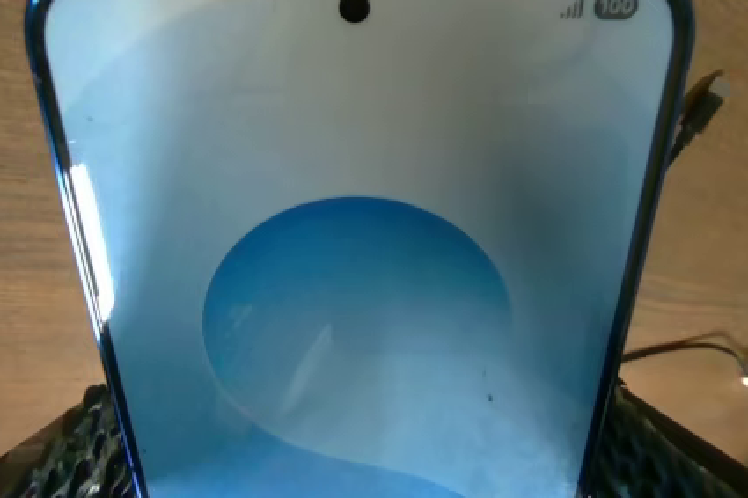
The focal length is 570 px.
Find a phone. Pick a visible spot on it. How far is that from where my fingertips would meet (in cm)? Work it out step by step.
Where the fingertips would meet: pixel (359, 419), depth ≈ 9.5 cm
Phone: pixel (361, 131), depth ≈ 7.0 cm
Forward = object depth − fingertip depth = 7.0 − 9.5 = -2.5 cm
Right of the fingertips ≈ 0.0 cm
Down from the fingertips ≈ -4.4 cm
Total distance = √(forward² + right² + down²) = √((-2.5)² + 0.0² + (-4.4)²) = 5.1 cm
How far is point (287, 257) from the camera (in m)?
0.077
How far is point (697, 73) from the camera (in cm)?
24.9
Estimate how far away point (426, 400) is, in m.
0.086
